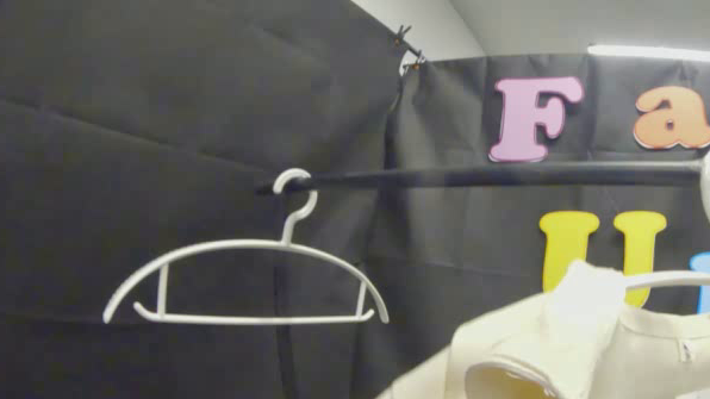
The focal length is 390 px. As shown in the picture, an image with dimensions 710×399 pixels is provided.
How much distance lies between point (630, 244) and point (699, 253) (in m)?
0.199

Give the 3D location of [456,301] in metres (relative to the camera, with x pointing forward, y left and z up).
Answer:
(0.965, -0.265, -0.315)

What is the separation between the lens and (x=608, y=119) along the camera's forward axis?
3.047 feet

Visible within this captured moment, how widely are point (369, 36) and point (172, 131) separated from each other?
0.929m

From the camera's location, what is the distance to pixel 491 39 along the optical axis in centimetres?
275.6

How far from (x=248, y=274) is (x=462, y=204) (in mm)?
629

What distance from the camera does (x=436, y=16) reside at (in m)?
2.069

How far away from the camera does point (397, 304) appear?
3.454 feet

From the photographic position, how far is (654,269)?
71.3cm

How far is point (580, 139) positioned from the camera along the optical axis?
3.188ft

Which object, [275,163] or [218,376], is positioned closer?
[218,376]

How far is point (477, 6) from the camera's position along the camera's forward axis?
7.735ft

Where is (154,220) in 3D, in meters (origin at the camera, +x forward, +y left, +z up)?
(0.706, 0.421, -0.038)

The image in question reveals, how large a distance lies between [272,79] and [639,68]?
1115mm

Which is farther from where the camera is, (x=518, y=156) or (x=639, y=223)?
(x=518, y=156)

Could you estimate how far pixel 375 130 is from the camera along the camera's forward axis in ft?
4.581

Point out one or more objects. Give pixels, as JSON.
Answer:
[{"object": "cream shirt", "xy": [637, 374]}]
